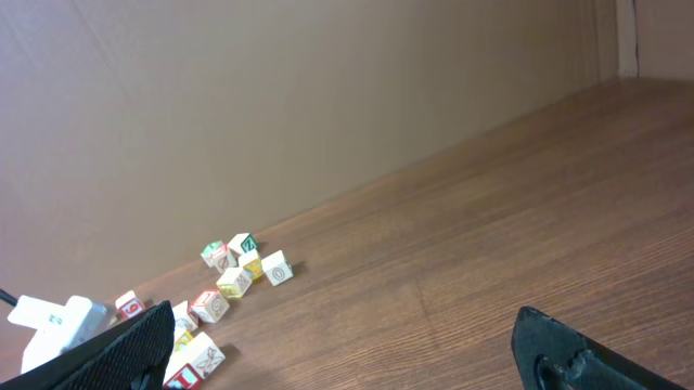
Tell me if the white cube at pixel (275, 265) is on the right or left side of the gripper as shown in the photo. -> Left.
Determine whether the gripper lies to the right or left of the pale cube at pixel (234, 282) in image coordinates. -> Right.
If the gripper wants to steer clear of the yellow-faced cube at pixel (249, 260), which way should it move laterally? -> Right.
